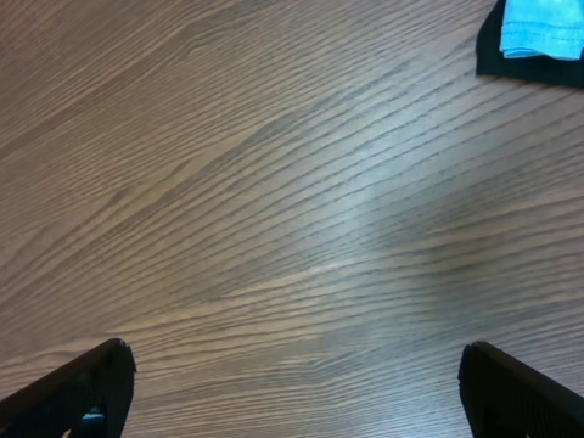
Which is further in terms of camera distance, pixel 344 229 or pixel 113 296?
pixel 113 296

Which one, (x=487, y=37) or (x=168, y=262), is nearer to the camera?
(x=487, y=37)

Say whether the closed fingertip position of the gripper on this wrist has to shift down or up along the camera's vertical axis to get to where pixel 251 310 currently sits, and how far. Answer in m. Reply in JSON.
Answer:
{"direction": "down", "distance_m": 0.043}

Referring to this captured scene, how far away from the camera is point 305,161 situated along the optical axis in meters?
0.306

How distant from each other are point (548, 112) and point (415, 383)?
0.213 m

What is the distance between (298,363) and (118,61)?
305 mm

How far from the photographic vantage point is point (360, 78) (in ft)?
0.939

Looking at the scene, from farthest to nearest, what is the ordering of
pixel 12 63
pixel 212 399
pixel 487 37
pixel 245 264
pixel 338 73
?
pixel 12 63, pixel 212 399, pixel 245 264, pixel 338 73, pixel 487 37

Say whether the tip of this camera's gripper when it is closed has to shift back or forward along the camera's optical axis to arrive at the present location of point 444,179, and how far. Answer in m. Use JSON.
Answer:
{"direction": "forward", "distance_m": 0.181}

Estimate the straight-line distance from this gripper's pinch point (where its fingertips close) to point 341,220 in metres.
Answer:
0.214

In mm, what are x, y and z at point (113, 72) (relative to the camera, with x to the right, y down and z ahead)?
(-159, -131, 352)

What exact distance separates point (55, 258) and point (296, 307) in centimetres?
25.6

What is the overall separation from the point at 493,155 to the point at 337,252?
5.09 inches

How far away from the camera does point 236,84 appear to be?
31.7 centimetres

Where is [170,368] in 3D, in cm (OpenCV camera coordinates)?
(-11.3, 13.9, 36.9)

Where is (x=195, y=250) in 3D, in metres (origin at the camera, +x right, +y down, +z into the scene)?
(-0.084, 0.027, 0.346)

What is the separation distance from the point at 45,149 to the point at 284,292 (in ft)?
0.902

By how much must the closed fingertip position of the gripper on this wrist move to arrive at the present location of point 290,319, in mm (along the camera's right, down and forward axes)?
(-2, 48, 230)

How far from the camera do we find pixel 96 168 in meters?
0.369

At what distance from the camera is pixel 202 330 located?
0.353m

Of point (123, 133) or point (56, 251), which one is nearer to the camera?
point (123, 133)

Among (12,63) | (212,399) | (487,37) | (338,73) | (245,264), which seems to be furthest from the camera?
(12,63)

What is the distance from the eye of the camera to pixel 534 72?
0.794 feet

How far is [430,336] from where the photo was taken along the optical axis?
0.292 m

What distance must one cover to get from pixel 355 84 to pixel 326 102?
25 mm

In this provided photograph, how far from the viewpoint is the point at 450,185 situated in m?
0.276

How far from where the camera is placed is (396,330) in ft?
0.981
